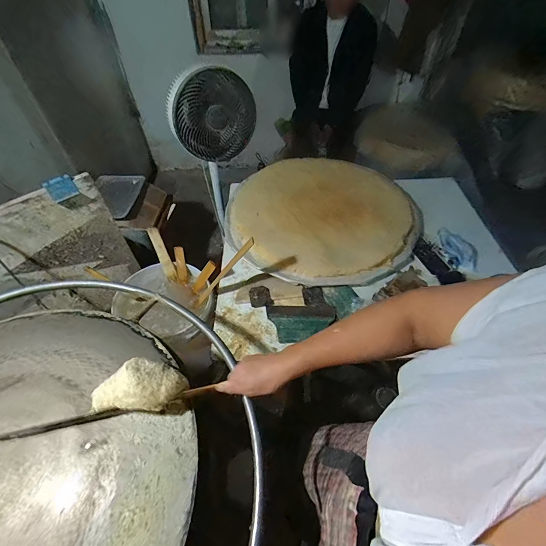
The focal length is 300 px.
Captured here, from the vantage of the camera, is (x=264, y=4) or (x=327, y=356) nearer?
(x=327, y=356)

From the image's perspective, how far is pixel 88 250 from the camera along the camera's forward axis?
0.95 m

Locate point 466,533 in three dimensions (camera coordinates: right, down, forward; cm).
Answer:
(13.5, 18.3, 21.2)

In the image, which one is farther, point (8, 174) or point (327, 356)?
point (8, 174)

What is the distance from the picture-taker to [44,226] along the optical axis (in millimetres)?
837

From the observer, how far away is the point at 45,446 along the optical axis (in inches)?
18.97

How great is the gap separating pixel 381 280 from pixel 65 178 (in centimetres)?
95.2

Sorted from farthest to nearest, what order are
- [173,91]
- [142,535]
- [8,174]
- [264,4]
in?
[264,4]
[8,174]
[173,91]
[142,535]

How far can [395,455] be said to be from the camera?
0.907 feet

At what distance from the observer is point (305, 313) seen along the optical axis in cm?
88.0

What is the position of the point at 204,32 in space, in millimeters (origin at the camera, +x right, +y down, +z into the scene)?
(-464, -1638, 2062)

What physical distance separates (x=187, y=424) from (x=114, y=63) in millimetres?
2488

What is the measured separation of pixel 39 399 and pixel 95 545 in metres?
0.26

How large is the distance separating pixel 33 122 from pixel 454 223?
1.80 m

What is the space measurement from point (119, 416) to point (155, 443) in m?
0.08

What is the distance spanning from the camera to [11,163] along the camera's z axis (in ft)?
3.85

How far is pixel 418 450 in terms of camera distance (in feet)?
0.85

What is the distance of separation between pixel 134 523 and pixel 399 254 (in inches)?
35.97

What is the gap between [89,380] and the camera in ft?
1.83

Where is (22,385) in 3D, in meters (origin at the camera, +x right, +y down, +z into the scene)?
(-0.457, 0.205, 0.550)

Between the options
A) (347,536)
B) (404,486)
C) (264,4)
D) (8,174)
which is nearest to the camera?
(404,486)

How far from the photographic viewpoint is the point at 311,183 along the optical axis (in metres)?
1.20
